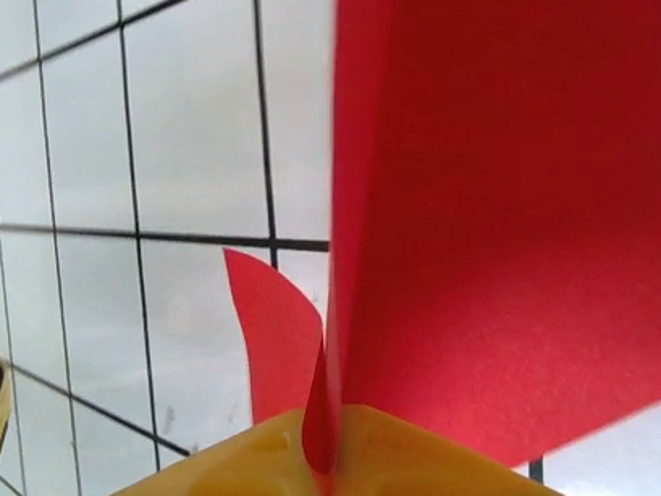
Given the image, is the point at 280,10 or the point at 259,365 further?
the point at 259,365

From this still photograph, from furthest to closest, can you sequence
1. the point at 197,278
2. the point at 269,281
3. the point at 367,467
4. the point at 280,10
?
the point at 197,278 → the point at 269,281 → the point at 280,10 → the point at 367,467

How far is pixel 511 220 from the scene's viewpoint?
0.157m

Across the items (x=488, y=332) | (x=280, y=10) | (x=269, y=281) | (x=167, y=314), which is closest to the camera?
(x=488, y=332)

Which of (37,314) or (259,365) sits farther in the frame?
(37,314)

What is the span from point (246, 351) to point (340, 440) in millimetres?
179

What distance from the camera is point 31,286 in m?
0.412

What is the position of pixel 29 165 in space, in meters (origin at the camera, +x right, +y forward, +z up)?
(-0.188, 0.391, 0.052)

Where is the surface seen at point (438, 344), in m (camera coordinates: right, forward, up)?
(0.028, 0.170, -0.025)

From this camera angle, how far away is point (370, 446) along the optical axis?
79 millimetres

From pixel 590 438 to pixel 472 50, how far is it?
0.328ft

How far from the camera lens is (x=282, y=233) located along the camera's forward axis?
0.230 metres

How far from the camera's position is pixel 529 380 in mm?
162

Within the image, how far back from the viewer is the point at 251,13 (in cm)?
22.5

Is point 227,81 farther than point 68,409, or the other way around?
point 68,409

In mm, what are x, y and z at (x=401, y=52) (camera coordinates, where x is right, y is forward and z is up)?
(19, 169, 53)

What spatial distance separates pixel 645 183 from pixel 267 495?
0.359 feet

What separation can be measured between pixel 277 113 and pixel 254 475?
16.9 cm

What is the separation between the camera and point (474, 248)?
16.3cm

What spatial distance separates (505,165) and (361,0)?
6.8 centimetres

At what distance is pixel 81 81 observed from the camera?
32.7cm

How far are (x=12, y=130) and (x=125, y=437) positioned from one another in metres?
0.212

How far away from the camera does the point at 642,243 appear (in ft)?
0.462
